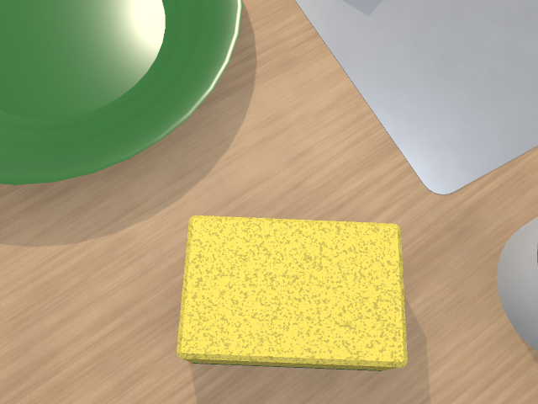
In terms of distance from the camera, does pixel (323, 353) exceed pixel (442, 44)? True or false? false
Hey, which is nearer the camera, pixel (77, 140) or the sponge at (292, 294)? the sponge at (292, 294)
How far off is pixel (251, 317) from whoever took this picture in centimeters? approximately 21 centimetres
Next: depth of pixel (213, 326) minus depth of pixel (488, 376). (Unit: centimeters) approximately -3 centimetres
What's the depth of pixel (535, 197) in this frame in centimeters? approximately 27 centimetres
